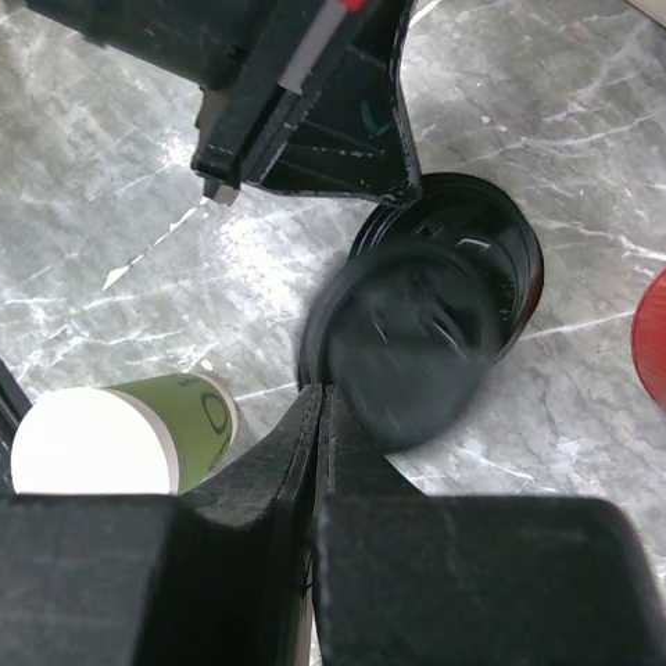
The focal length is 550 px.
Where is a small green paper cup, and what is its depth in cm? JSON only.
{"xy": [146, 436], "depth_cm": 25.2}
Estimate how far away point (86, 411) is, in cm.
25.7
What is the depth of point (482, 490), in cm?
33.2
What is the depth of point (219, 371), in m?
0.359
